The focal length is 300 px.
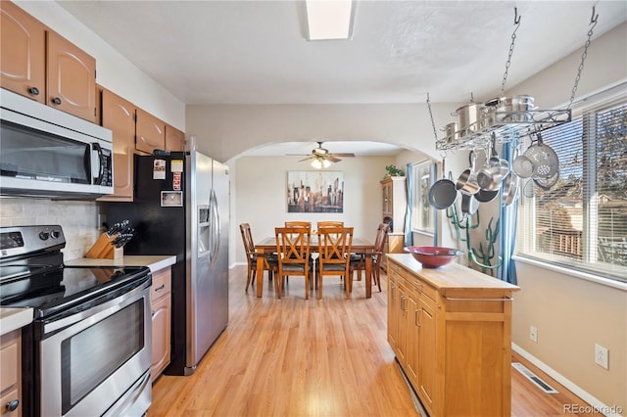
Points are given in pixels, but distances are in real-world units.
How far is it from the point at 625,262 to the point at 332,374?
6.83 ft

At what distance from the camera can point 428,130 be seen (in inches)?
130

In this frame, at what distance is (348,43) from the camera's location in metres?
2.11

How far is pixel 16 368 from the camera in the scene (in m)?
1.09

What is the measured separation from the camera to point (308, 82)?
2762 mm

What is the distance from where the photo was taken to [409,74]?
2.61 metres

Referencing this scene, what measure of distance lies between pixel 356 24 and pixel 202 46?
3.54 feet

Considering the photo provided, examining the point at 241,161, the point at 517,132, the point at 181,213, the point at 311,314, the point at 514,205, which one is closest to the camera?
the point at 517,132

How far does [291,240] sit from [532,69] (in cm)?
343

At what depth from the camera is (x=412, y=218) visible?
18.4 ft

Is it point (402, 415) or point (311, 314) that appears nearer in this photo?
point (402, 415)

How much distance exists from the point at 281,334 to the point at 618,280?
2668 millimetres

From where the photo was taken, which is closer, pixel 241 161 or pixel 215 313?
pixel 215 313

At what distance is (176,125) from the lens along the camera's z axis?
321 centimetres

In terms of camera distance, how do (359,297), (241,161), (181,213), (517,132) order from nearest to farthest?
(517,132) < (181,213) < (359,297) < (241,161)

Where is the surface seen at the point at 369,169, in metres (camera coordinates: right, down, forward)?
(1.23, -0.84, 6.61)

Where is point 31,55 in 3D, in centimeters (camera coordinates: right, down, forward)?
(-132, -72, 142)

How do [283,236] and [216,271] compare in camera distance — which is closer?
[216,271]

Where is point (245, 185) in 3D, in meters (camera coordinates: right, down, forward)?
(-1.49, -0.50, 6.61)

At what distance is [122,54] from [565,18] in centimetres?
298

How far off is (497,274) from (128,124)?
3446 mm

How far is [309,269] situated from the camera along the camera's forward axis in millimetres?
4391

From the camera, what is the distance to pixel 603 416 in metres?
1.89
